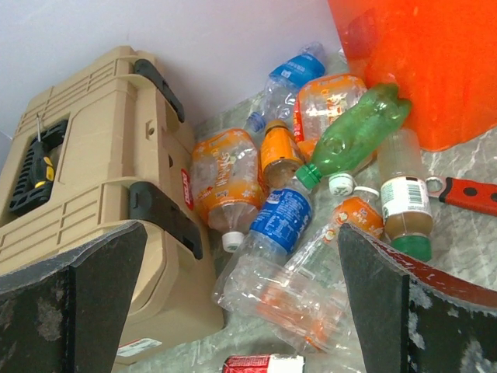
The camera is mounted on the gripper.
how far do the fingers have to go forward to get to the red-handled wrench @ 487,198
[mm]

About 149 millimetres.

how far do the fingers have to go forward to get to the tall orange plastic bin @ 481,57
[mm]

About 233 millimetres.

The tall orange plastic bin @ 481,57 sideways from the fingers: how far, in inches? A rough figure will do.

9 inches to the right.

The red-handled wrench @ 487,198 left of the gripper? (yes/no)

No.

